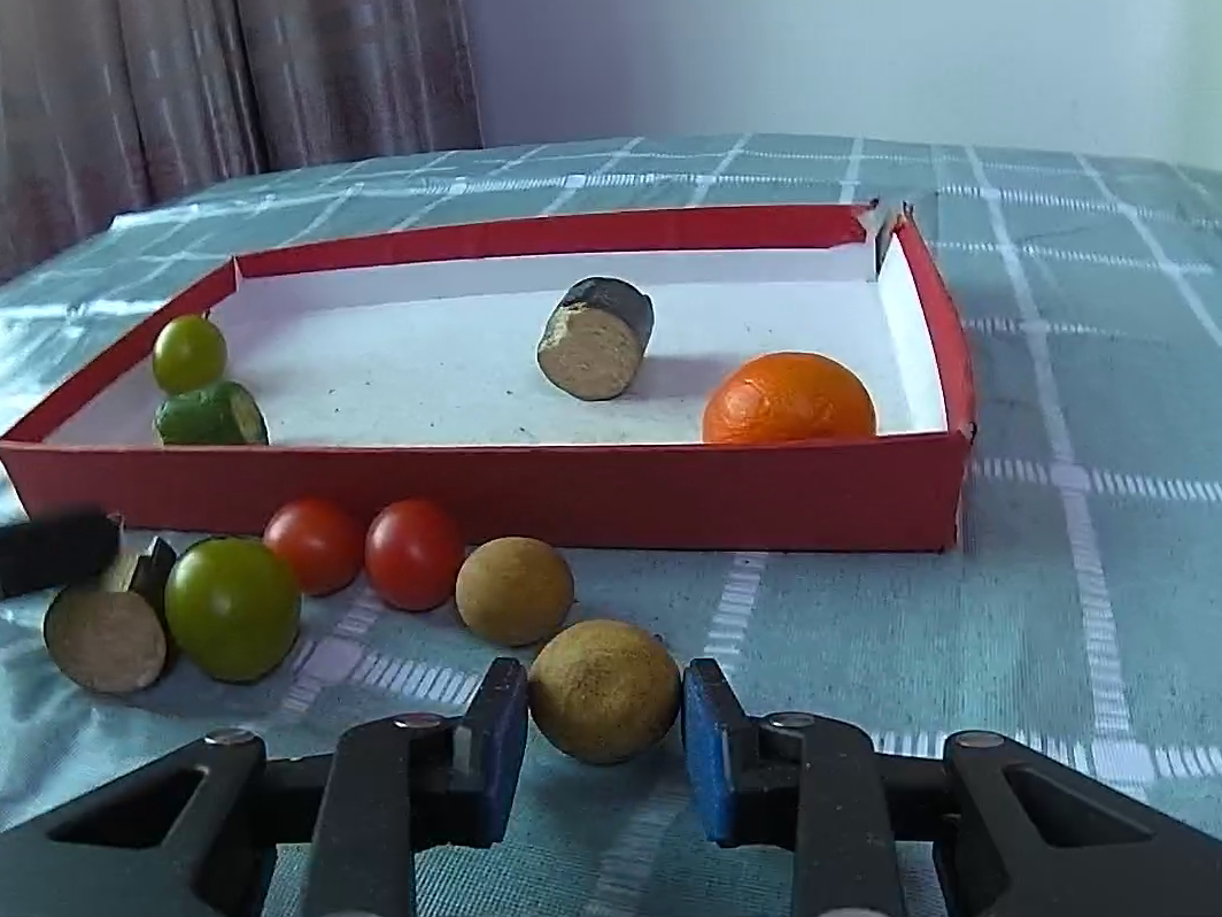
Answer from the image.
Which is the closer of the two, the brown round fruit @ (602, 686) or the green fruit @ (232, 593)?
brown round fruit
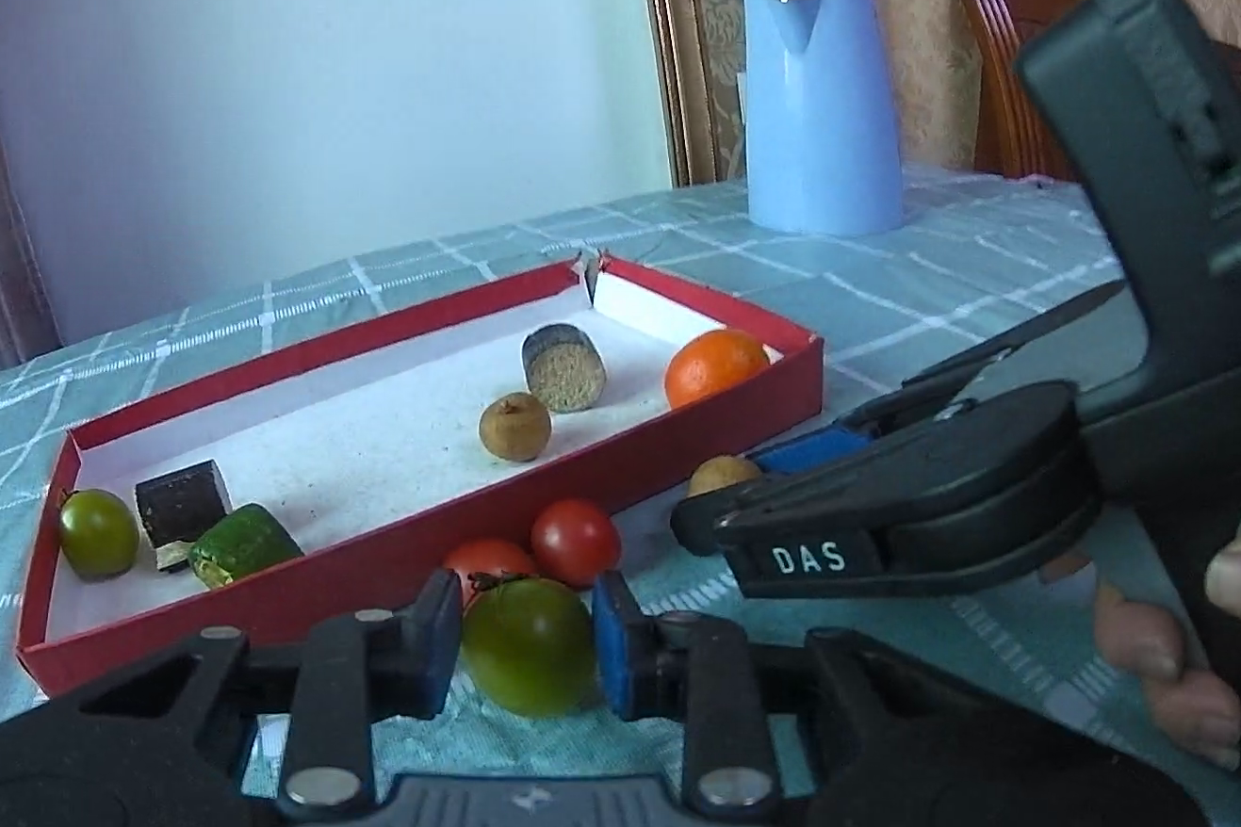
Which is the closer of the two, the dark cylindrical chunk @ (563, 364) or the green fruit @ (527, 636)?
green fruit
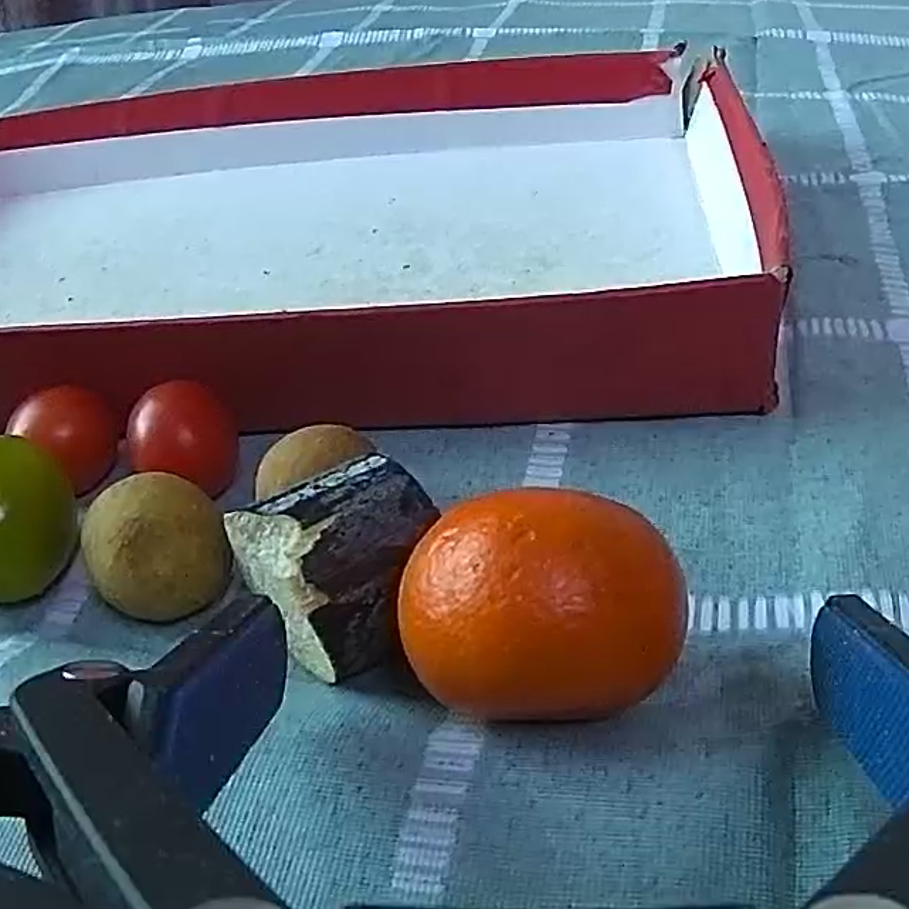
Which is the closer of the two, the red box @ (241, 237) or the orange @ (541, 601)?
orange
